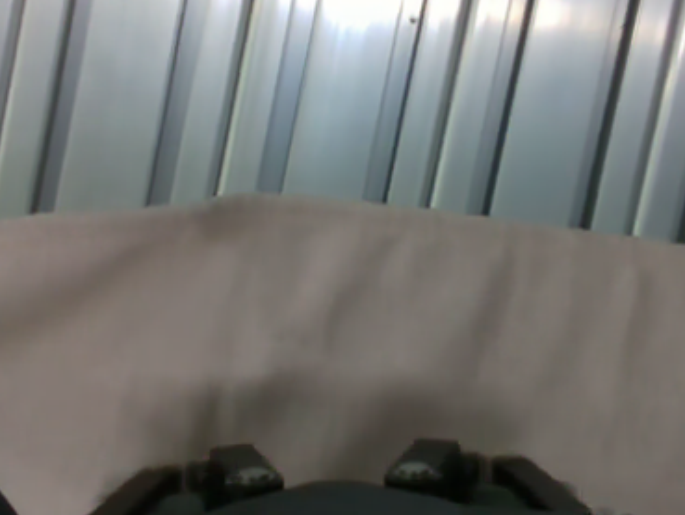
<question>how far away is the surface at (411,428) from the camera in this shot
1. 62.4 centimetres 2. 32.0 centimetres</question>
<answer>2</answer>
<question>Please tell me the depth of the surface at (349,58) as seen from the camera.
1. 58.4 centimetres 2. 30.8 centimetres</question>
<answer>2</answer>
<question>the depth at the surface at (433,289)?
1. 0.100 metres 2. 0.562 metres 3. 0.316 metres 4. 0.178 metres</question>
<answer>3</answer>
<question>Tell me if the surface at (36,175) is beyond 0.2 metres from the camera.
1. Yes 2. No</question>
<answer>1</answer>
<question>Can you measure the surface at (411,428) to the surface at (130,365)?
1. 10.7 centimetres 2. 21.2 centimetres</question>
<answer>1</answer>
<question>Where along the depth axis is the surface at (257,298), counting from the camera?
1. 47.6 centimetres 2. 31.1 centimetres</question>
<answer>2</answer>
